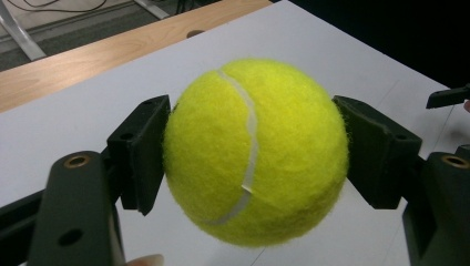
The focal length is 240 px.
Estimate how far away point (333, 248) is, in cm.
23.3
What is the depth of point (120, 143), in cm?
7.4
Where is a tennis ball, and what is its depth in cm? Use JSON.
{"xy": [255, 142], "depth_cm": 7.2}
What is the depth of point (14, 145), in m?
0.248
